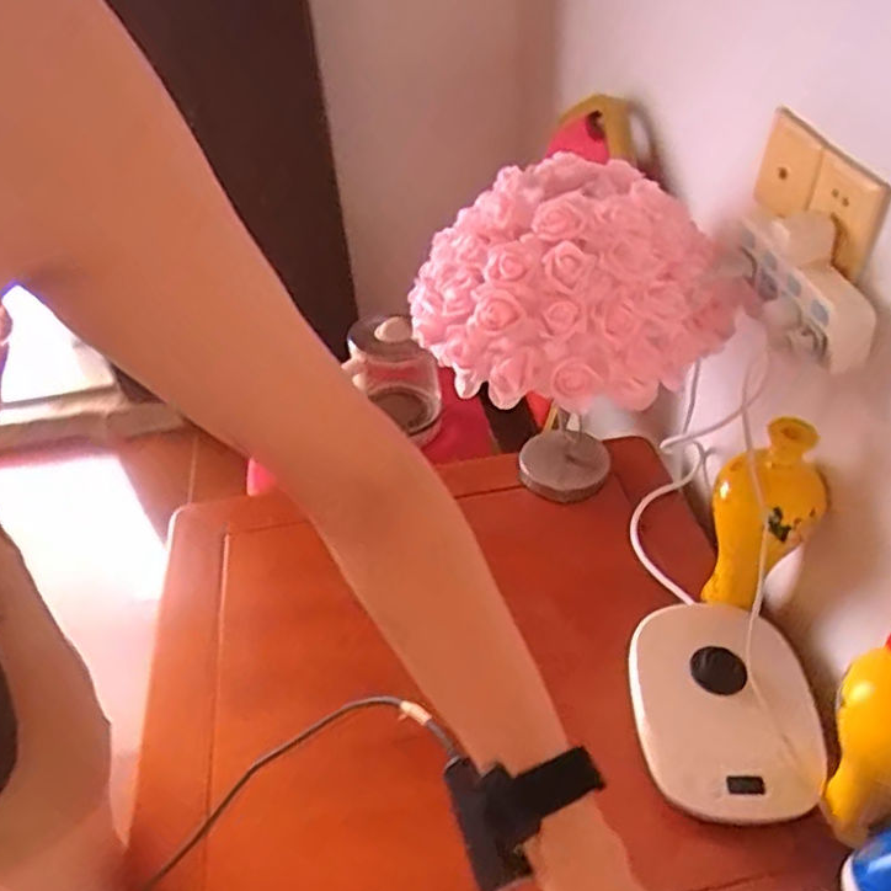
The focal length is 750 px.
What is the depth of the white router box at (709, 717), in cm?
71.5
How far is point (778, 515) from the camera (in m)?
0.701
